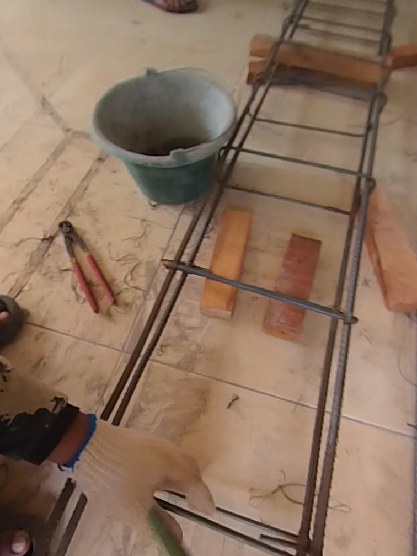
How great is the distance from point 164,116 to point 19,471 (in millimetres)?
708

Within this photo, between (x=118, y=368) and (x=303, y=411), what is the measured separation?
304 millimetres

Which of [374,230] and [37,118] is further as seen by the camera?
[37,118]

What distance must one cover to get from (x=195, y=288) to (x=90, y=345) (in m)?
0.212

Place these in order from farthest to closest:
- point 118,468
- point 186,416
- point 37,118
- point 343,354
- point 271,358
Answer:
point 37,118
point 271,358
point 186,416
point 343,354
point 118,468

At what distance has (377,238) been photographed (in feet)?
2.015

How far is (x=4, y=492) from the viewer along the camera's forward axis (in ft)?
1.428

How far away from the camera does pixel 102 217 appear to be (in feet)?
2.254

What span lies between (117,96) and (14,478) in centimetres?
67.8

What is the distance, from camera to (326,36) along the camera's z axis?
4.074ft

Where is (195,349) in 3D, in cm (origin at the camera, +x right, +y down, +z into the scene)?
(-2.2, 12.4, 53.7)

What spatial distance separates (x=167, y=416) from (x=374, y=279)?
45.0 cm

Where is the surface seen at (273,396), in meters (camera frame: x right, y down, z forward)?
(0.103, 0.190, 0.499)

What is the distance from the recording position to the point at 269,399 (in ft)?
1.629

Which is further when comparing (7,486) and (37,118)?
(37,118)

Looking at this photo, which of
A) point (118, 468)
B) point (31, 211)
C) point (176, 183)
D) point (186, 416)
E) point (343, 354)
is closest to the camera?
point (118, 468)

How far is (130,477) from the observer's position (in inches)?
12.35

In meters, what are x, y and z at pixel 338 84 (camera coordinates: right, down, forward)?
(0.401, -0.599, 0.965)

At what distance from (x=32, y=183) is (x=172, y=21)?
717mm

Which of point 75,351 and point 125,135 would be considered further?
point 125,135

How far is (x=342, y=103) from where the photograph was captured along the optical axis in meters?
0.943

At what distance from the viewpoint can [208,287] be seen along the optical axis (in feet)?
1.833

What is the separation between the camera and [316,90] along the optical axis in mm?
969
